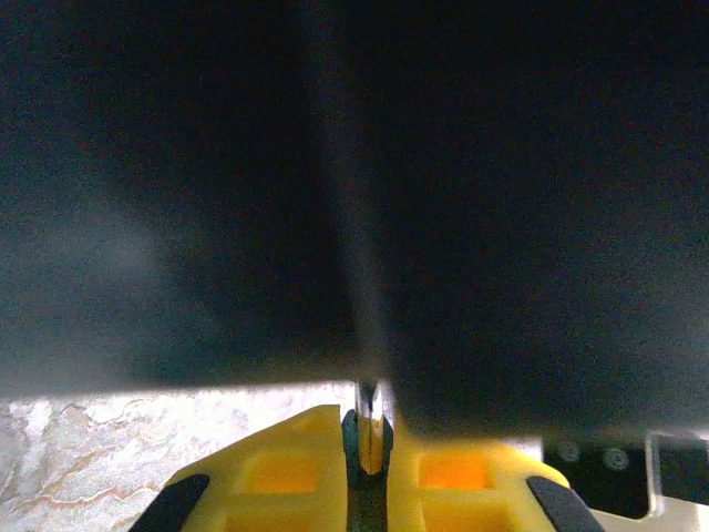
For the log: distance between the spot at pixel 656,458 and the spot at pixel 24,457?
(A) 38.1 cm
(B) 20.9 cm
(B)
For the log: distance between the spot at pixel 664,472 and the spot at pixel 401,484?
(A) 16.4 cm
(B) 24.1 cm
(A)
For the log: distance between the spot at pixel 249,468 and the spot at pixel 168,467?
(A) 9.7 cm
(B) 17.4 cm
(A)
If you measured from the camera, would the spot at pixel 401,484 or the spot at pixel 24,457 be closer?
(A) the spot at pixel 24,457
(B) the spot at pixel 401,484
(B)
